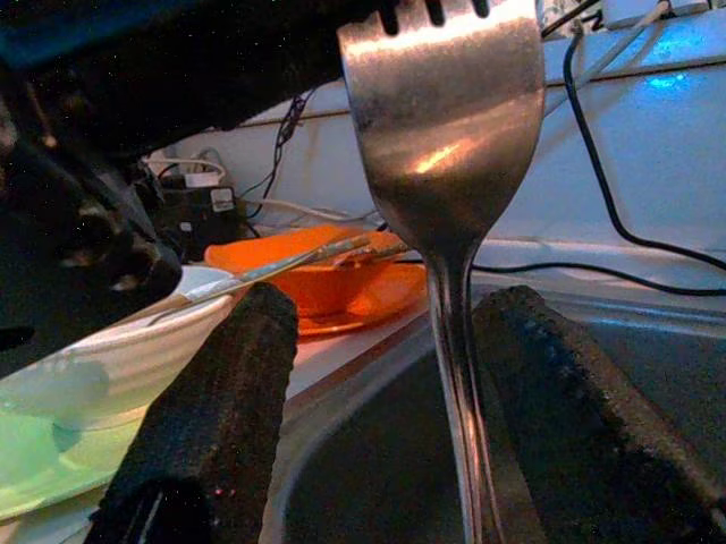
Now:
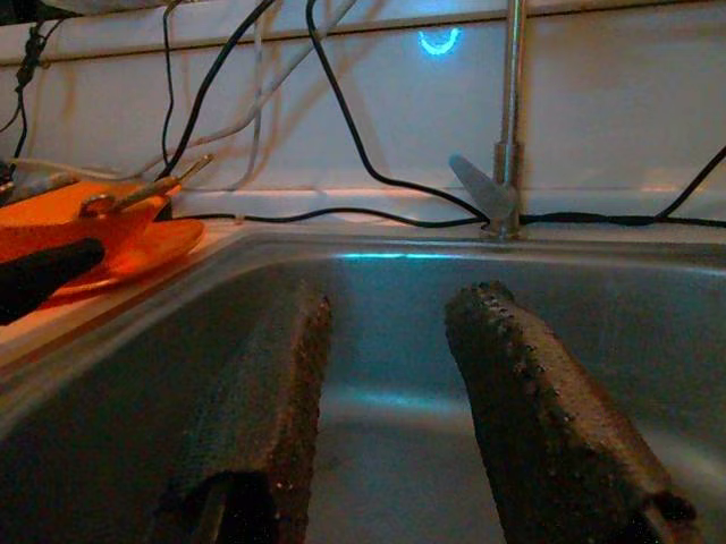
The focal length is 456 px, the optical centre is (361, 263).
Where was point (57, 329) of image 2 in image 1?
[321, 367]
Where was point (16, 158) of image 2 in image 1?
[264, 198]
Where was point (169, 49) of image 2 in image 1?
hidden
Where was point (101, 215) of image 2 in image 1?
[357, 265]
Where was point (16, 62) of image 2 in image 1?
[278, 120]
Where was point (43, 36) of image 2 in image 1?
[303, 100]
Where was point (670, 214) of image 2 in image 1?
out of view
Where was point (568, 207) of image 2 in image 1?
out of view
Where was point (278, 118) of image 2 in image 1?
hidden
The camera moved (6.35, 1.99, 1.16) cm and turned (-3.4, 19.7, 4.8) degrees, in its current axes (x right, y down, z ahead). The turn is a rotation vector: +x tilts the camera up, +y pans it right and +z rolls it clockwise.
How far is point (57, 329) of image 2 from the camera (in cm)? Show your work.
Match in image 1: (321, 367)
Lens distortion: small
Corrected for the turn = (321, 367) rotated by (3.4, -19.7, -4.8) degrees = (162, 357)
Disparity in x = 162 - 57 = 105 px
Pixels from centre = 162 - 361 = -199 px
Depth = (focal length * move right - pixels from centre * move ahead) / disparity = (456 * 6.35 - (-199) * 1.16) / 105 = (2895.6 - (-230.84)) / 105 = 3126.44 / 105 = 29.8 cm
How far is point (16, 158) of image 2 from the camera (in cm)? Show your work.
Match in image 1: (264, 198)
Lens distortion: small
Corrected for the turn = (264, 198) rotated by (3.4, -19.7, -4.8) degrees = (69, 175)
Disparity in x = 69 - 16 = 53 px
Pixels from centre = 69 - 361 = -292 px
Depth = (focal length * move right - pixels from centre * move ahead) / disparity = (456 * 6.35 - (-292) * 1.16) / 53 = (2895.6 - (-338.72)) / 53 = 3234.32 / 53 = 61.0 cm
